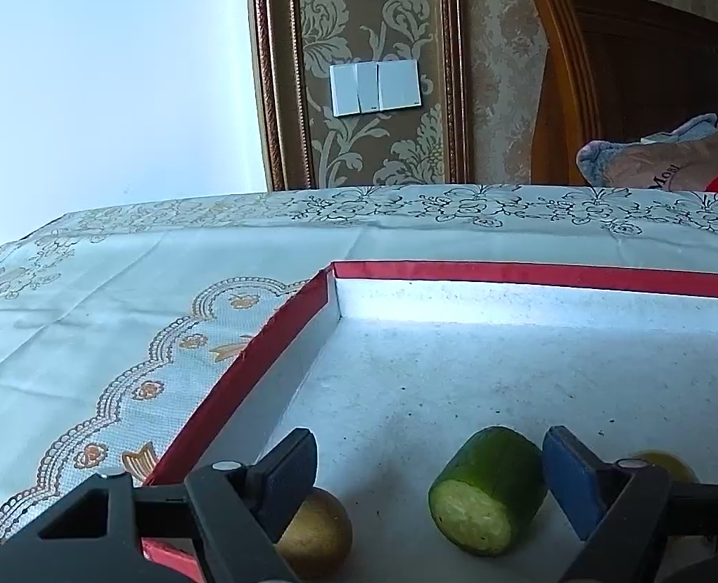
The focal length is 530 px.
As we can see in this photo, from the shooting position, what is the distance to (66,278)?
436 mm

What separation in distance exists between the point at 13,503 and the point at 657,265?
1.376 feet

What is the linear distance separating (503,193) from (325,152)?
440 mm

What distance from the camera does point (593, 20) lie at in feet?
3.41

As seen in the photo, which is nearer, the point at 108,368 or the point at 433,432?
the point at 433,432

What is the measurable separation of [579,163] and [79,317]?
0.99 metres

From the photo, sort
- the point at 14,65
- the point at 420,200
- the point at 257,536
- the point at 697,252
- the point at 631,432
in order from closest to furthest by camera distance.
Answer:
the point at 257,536
the point at 631,432
the point at 697,252
the point at 420,200
the point at 14,65

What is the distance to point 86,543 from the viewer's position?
66 mm

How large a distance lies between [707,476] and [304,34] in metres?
0.83

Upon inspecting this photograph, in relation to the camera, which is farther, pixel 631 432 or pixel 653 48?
pixel 653 48

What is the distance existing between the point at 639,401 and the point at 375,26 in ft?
2.71

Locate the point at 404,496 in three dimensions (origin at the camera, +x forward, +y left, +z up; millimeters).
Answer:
(183, -15, -75)

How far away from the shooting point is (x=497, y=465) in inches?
5.96

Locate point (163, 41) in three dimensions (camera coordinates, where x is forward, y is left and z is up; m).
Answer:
(0.734, 0.322, 0.396)

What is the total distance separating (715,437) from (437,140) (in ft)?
2.89

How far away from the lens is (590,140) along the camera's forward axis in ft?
3.43

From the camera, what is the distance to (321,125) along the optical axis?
2.823 feet

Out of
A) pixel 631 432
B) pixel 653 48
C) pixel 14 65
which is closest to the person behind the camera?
pixel 631 432

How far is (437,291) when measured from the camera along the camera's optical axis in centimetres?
28.4

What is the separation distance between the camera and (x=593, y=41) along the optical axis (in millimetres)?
1031

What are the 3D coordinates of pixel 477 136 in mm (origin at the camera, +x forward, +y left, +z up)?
(1086, -250, 338)

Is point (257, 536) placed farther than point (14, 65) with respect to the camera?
No

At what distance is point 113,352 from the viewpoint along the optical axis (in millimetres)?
304
